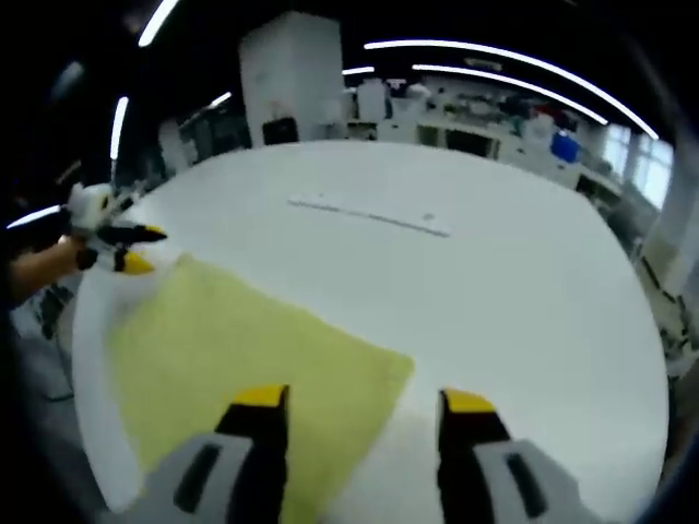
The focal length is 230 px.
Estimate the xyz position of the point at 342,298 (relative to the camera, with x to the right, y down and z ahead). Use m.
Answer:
(-0.017, 0.017, 0.222)

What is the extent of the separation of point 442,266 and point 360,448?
0.656 ft

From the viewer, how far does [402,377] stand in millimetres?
157

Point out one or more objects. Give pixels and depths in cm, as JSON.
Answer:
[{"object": "garment", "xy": [235, 344], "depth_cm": 18.3}]

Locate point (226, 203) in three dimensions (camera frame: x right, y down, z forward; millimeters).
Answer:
(-313, -184, 453)

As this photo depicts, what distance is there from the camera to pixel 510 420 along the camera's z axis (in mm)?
120

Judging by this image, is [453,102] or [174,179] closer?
[174,179]

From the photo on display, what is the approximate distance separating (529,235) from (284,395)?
1.274 feet

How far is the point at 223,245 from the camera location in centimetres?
31.5

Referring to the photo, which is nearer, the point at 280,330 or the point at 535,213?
the point at 280,330

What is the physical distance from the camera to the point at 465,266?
0.803 ft

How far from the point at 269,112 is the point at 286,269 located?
2.865 meters

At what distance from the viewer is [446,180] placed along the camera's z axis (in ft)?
1.490

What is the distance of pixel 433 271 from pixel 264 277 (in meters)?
0.190

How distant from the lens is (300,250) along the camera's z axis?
0.932 ft

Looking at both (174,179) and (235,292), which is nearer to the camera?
(235,292)

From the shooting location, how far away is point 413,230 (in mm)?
303

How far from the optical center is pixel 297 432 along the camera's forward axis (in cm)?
12.8
